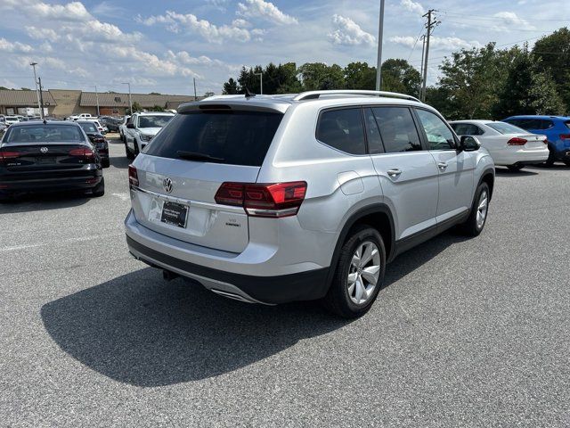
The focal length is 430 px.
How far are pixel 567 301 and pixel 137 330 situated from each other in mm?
3819

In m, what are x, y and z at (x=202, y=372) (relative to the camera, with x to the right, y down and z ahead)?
(-0.55, 1.05, 2.85)

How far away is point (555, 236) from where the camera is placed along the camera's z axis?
20.0ft

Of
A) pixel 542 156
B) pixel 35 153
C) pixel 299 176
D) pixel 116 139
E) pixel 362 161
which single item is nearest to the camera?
pixel 299 176

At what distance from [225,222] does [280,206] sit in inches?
16.0

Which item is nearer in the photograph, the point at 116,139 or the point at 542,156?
the point at 542,156

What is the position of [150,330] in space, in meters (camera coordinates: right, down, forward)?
(-1.06, 0.92, 3.39)

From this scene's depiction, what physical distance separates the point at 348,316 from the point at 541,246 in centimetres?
359

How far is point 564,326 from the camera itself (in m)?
3.47

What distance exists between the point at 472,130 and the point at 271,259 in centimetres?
1218

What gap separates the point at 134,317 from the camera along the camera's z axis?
3602 mm

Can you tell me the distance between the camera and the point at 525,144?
12398 mm

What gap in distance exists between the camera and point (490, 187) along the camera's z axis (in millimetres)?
6250

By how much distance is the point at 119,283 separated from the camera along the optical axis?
4301 millimetres

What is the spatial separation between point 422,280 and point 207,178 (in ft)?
8.69

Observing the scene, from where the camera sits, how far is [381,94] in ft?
14.2

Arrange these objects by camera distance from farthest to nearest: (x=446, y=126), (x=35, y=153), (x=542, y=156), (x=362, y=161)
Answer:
(x=542, y=156)
(x=35, y=153)
(x=446, y=126)
(x=362, y=161)

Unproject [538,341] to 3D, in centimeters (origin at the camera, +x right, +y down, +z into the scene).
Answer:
(192, 96, 324)

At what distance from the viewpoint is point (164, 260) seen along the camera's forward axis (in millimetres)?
3266

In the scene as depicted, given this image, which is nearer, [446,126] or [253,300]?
[253,300]

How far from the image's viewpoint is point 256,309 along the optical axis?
3.77 meters

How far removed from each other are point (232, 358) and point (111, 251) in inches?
116

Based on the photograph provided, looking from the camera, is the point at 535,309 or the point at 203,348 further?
the point at 535,309
